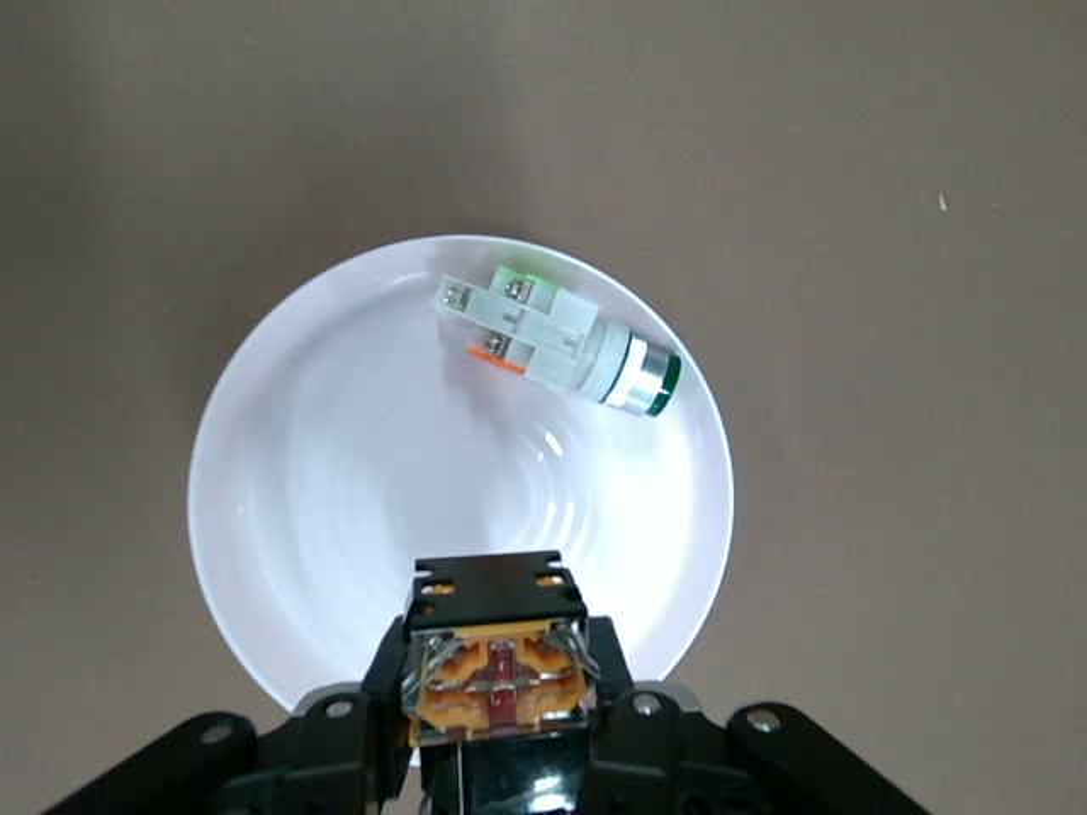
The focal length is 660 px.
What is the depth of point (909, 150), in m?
0.25
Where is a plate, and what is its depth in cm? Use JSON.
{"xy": [360, 450], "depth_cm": 23.3}
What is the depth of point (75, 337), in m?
0.22
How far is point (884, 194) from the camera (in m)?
0.25
